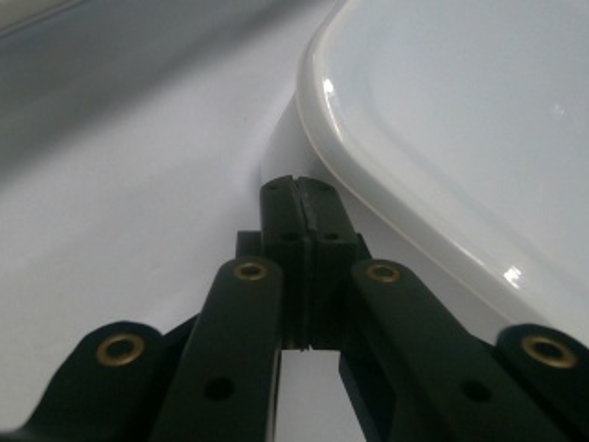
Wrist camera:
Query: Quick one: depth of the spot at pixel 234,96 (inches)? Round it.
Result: 6 inches
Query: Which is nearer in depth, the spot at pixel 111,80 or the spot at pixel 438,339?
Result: The spot at pixel 438,339
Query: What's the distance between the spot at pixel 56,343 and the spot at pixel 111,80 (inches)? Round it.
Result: 4 inches
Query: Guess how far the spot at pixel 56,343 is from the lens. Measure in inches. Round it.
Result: 4 inches
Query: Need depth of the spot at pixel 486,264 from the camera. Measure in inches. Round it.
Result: 6 inches
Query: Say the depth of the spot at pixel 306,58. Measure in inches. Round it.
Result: 6 inches
